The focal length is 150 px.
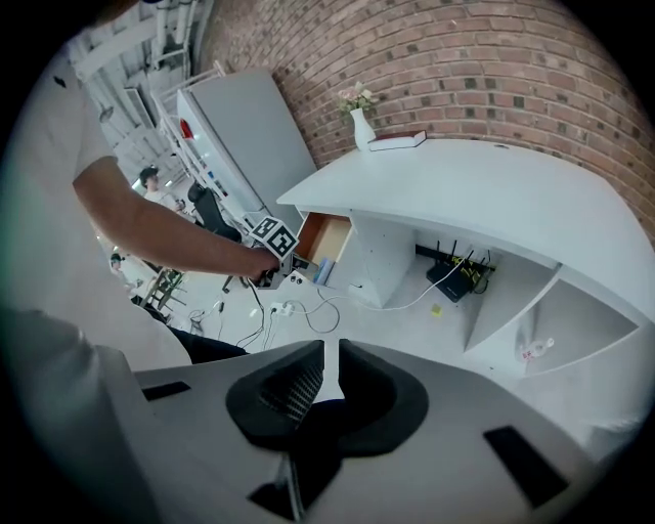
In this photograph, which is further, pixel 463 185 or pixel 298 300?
pixel 298 300

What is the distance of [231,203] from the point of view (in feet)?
4.244

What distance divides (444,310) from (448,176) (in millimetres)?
772

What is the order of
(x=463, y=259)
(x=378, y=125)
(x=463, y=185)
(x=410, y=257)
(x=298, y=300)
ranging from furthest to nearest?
(x=298, y=300) > (x=410, y=257) > (x=463, y=259) > (x=378, y=125) > (x=463, y=185)

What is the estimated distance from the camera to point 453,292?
758 mm

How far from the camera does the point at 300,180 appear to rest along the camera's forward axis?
41.32 inches

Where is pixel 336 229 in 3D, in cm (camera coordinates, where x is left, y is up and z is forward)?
(-3.4, 15.3, 72.9)

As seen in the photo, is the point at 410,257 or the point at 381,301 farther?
the point at 410,257

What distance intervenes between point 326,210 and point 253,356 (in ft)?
1.732

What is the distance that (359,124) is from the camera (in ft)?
2.004

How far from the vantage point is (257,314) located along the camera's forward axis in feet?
4.340

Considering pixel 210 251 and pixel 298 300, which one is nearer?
pixel 210 251

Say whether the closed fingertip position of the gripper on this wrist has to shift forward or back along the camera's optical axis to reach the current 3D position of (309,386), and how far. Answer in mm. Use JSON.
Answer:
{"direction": "back", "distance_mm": 24}

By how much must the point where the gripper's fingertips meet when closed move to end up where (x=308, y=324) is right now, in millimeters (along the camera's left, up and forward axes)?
(140, -404, 963)

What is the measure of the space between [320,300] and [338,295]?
144 millimetres

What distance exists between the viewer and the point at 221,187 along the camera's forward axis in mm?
1114

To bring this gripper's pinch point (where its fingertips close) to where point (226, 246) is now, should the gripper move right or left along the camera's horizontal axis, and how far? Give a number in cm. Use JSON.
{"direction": "left", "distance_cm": 19.5}

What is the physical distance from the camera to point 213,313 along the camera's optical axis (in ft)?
5.272

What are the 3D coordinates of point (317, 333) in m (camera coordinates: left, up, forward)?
(0.076, -0.487, 1.000)

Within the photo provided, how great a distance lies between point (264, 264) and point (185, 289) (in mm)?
3631

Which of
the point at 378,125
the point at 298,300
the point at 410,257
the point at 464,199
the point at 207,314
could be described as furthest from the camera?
the point at 207,314

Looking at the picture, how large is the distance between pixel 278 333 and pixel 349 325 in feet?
1.848

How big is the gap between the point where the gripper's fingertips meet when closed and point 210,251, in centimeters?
26.2

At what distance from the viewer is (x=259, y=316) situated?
130.0 cm

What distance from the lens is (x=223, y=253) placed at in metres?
0.266

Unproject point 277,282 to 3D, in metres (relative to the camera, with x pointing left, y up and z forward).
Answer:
(0.129, -0.054, 0.379)

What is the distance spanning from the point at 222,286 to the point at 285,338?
1.464 meters
